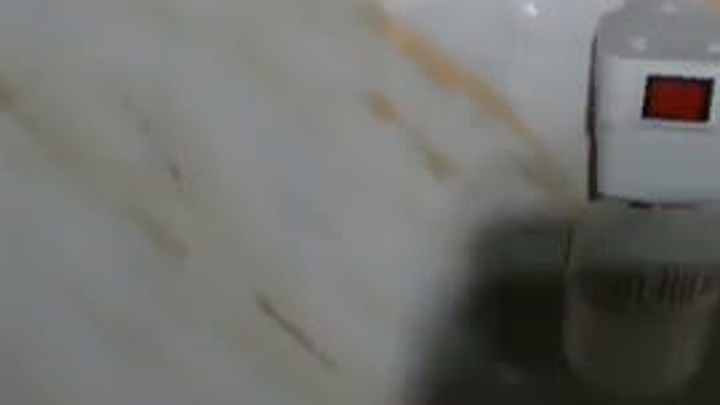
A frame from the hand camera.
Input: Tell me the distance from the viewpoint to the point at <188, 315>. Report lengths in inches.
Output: 17.2
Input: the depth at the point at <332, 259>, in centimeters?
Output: 42.6
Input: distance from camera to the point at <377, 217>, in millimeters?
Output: 421
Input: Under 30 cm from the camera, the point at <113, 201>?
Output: nope
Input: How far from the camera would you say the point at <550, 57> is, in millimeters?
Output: 404
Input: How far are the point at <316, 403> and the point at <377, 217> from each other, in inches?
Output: 2.8
